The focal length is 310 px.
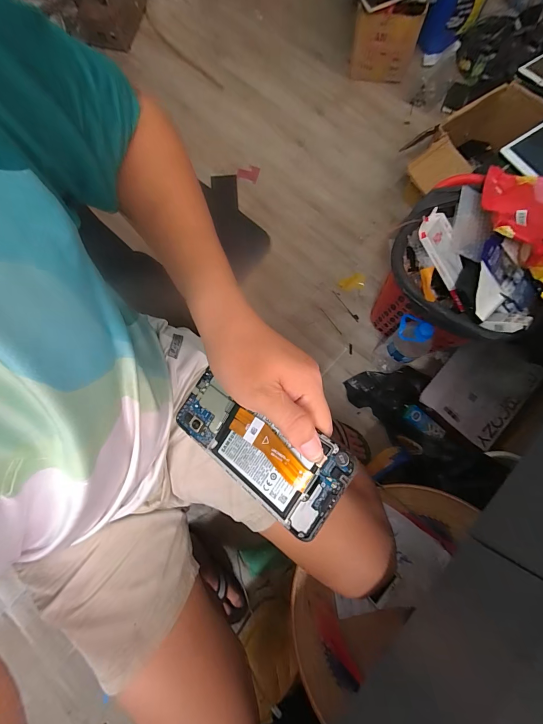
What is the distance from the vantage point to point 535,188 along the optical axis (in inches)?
24.31

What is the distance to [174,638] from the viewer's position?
0.450m

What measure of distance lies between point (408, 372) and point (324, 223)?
562 mm

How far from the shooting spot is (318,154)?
108.7cm

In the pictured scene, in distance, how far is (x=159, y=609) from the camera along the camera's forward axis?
1.289 feet

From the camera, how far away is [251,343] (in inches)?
9.11

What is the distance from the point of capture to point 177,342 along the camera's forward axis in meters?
0.446

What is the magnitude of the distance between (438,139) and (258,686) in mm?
1332

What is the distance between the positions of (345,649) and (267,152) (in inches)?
55.01

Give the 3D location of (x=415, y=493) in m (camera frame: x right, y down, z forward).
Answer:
(0.292, 0.266, 0.632)

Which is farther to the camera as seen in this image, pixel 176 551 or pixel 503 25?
pixel 503 25

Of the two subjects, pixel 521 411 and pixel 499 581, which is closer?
pixel 499 581

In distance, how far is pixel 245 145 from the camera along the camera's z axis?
1.166 m

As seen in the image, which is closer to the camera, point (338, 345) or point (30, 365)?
point (30, 365)

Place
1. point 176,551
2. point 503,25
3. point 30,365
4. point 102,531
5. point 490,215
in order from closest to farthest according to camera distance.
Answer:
point 30,365, point 102,531, point 176,551, point 490,215, point 503,25

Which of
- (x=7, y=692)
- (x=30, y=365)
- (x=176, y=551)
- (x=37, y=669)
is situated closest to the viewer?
(x=30, y=365)

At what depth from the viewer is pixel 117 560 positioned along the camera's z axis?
1.317 ft

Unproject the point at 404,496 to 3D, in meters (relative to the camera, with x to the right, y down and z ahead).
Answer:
(0.272, 0.276, 0.641)

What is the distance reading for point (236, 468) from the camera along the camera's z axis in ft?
0.849

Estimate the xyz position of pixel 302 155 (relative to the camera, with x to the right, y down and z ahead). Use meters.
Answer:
(0.109, -0.723, 1.092)

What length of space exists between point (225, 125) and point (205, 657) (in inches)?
60.19

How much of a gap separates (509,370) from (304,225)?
75.3 cm

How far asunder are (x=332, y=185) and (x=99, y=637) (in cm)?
124.1
